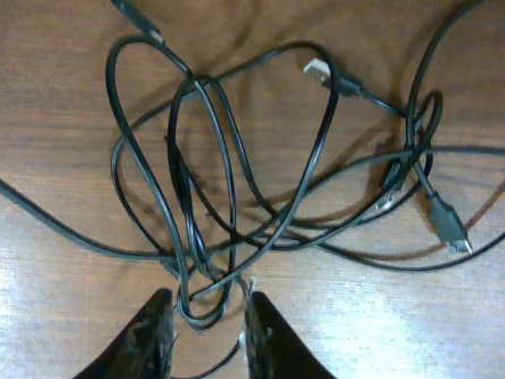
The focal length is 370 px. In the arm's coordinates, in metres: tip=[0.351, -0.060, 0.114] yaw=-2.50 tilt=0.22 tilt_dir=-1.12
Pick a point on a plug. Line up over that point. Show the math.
Plug: pixel (447, 223)
Where the gripper would land: (208, 185)
Error right in the picture: about 0.148 m
Error up in the picture: about -0.024 m
Picture right, in the arm's axes = (cos(yaw), sin(yaw)) = (cos(-2.50), sin(-2.50)) = (-0.801, -0.598)
Picture up, in the arm's axes = (-sin(yaw), cos(yaw)) = (0.598, -0.801)
Move = error right * picture right + error up * picture up = 0.148 * (-0.801, -0.598) + (-0.024) * (0.598, -0.801) = (-0.133, -0.069) m
Goal = tip + move = (0.351, -0.060) + (-0.133, -0.069) = (0.218, -0.129) m
Distance to move = sqrt((-0.133)^2 + (-0.069)^2) = 0.150 m
Lined up before moving (within 0.02 m)? 0.150 >= 0.02, so no
